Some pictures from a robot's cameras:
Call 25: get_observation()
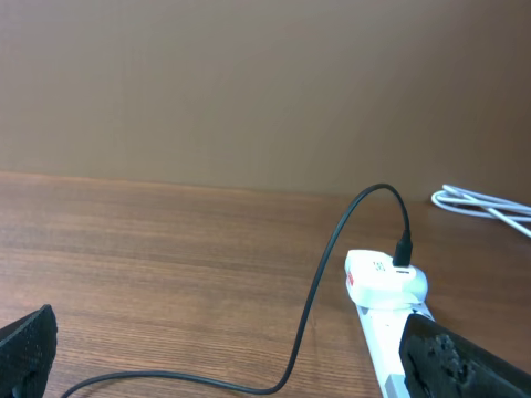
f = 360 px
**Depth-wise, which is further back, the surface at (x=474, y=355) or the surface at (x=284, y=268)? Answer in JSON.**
{"result": "surface at (x=284, y=268)"}

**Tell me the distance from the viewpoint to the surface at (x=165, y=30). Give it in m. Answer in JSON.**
{"result_m": 0.513}

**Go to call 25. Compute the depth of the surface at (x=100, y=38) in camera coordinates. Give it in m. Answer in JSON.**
{"result_m": 0.514}

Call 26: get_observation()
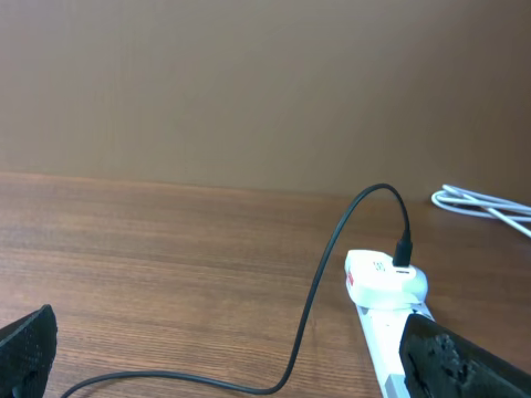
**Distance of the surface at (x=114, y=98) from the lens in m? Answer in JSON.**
{"result_m": 0.554}

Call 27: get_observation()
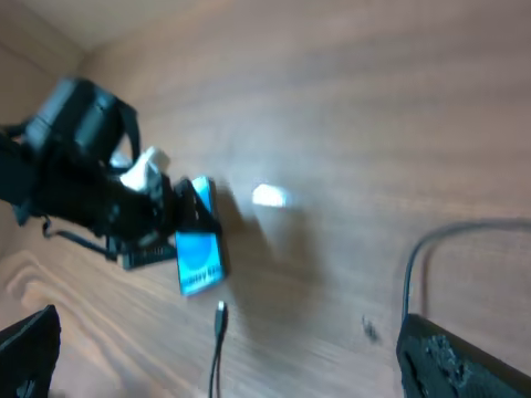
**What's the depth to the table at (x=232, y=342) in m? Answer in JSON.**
{"result_m": 0.375}

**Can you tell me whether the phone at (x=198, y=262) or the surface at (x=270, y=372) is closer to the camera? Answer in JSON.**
{"result": "surface at (x=270, y=372)"}

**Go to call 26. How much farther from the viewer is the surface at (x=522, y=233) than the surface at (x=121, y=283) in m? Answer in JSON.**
{"result_m": 0.201}

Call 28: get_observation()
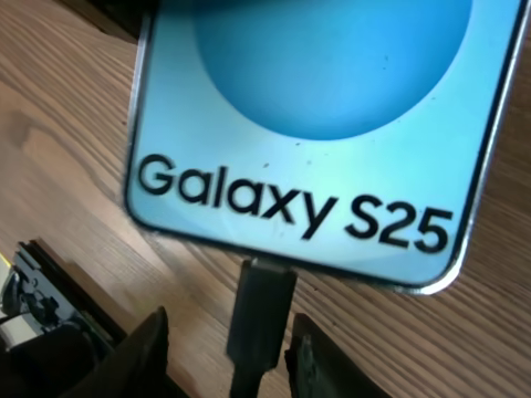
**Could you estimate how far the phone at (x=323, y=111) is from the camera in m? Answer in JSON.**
{"result_m": 0.070}

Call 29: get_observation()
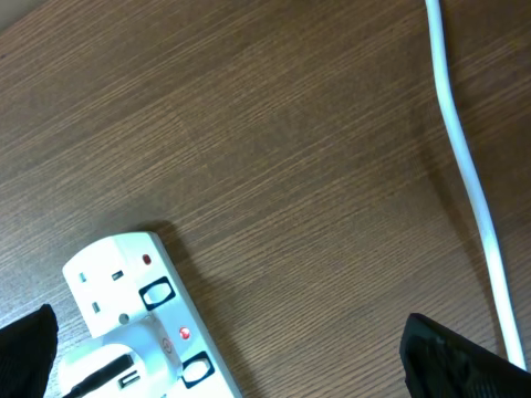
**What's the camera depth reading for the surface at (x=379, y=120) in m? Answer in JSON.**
{"result_m": 0.251}

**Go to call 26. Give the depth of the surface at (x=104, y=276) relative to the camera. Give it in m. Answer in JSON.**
{"result_m": 0.383}

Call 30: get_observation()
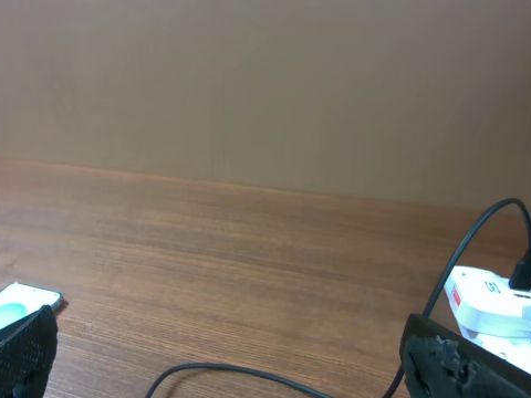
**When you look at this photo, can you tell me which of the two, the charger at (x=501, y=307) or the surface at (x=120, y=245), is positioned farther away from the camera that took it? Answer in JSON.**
{"result": "surface at (x=120, y=245)"}

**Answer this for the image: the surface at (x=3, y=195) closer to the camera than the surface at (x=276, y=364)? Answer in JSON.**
{"result": false}

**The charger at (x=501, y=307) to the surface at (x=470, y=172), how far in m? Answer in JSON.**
{"result_m": 0.313}

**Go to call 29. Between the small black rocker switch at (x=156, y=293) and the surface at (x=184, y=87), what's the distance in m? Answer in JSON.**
{"result_m": 0.149}

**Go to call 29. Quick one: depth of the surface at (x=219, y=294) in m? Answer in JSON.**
{"result_m": 0.246}

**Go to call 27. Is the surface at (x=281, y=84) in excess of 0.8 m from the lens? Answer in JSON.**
{"result": false}

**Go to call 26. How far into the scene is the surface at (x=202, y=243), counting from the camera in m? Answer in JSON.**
{"result_m": 0.463}

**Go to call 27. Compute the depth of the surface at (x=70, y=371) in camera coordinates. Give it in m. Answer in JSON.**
{"result_m": 0.511}

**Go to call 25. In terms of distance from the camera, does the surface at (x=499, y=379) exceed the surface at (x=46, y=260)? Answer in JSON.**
{"result": false}

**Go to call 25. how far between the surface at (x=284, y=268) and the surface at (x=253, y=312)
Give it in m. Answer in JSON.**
{"result_m": 0.088}

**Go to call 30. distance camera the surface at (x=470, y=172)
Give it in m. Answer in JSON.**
{"result_m": 0.572}

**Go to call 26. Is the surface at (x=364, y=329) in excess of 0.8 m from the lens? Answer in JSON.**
{"result": false}

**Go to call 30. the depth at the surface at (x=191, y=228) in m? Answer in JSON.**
{"result_m": 0.493}

